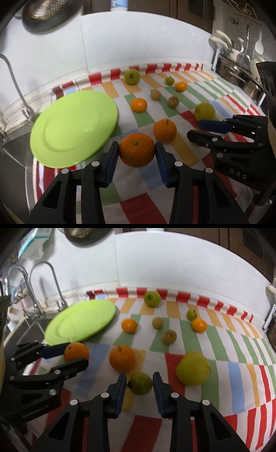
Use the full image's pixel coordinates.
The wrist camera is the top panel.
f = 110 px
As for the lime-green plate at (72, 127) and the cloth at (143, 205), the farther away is the lime-green plate.
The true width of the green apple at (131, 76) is 4.9cm.
